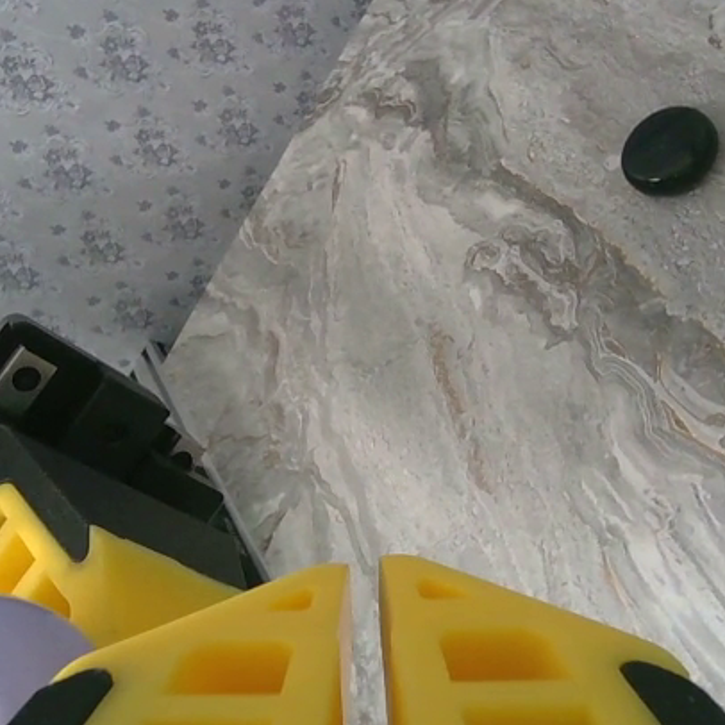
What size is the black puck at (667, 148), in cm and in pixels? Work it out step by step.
Physical span ≈ 4.7 cm
Opposite edges: (641, 122), (700, 182)
Span in pixels = √((700 − 641)² + (182 − 122)²) = 84 px
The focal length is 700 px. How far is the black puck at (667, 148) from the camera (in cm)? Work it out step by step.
Depth = focal length × physical span ÷ span in pixels = 700 × 4.7 ÷ 84 = 39.2 cm
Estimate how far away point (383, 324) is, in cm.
51.0
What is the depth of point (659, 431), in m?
0.34
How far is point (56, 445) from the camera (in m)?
0.16
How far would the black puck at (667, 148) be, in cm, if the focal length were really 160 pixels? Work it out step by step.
Depth = focal length × physical span ÷ span in pixels = 160 × 4.7 ÷ 84 = 9.0 cm
